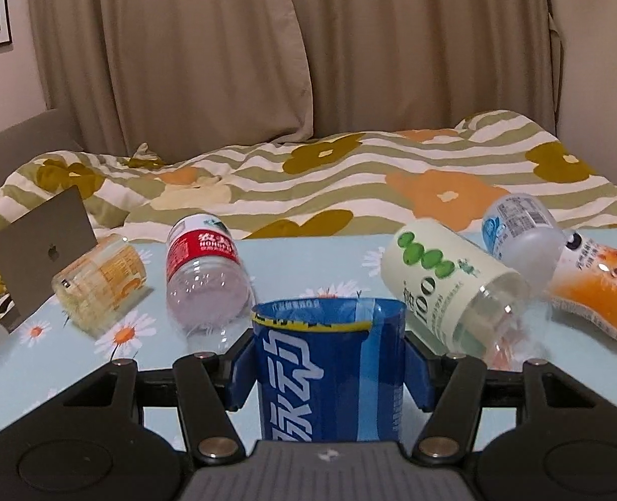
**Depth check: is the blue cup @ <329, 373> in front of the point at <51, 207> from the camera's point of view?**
yes

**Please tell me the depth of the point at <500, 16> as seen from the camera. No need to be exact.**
I'd estimate 107 cm.

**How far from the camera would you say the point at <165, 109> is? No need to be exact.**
Somewhere near 147 cm.

